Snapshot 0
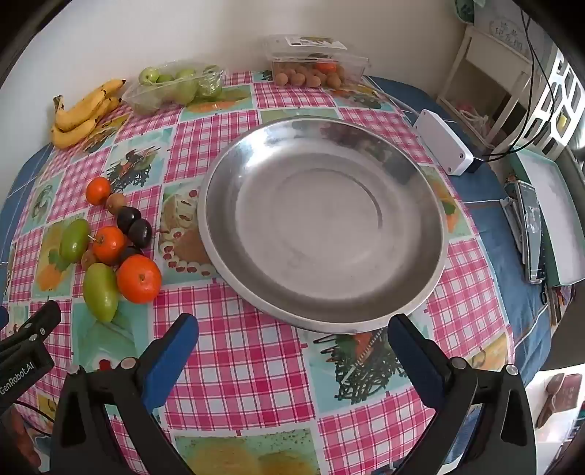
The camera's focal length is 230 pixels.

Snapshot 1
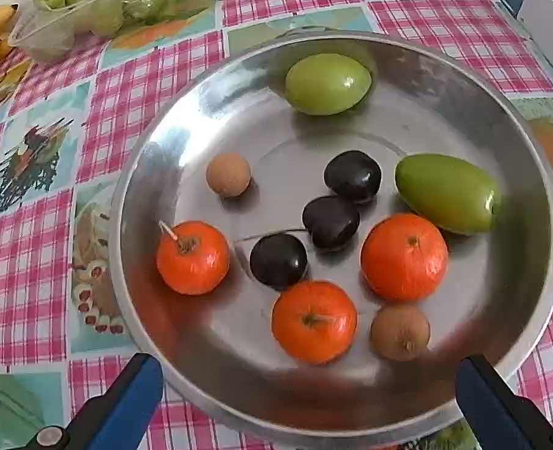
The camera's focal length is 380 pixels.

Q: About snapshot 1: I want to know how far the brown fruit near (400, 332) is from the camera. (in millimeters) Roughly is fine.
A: 147 mm
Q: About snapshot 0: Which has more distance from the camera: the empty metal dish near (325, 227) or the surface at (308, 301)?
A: the empty metal dish near (325, 227)
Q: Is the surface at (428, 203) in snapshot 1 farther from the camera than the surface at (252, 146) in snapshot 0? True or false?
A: false
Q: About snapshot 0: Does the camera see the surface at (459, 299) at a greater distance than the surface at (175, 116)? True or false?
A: false
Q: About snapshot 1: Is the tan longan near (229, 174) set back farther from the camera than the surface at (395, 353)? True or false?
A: true
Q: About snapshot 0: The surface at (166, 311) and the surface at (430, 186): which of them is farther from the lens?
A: the surface at (430, 186)
